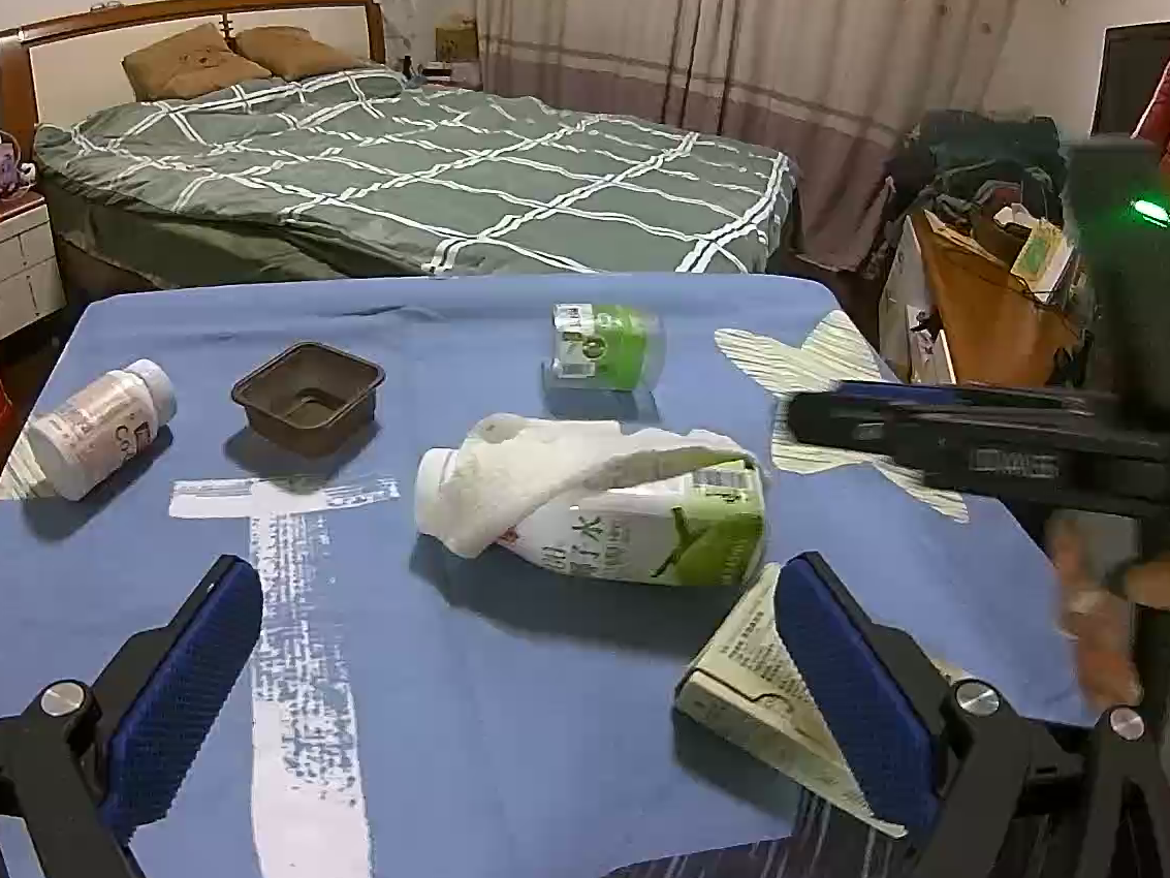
Question: Suppose a gust pushed the white pill bottle @ (x=102, y=429) leftward in the camera's view. Would that bring it nearer to the green-and-white cup side to side?
Answer: No.

Question: Moving straight at a fixed speed, which of the crumpled white tissue or the green-and-white cup would take the camera fewer seconds to touch?
Answer: The crumpled white tissue.

Question: Which is horizontally closer to the image's left edge, the green-and-white cup or the white pill bottle @ (x=102, y=429)?
Answer: The white pill bottle.

Question: For a person standing where the camera is and facing the same way, which hand, left or right, is farther from the small brown plastic tray @ (x=309, y=398)?
Answer: Right.

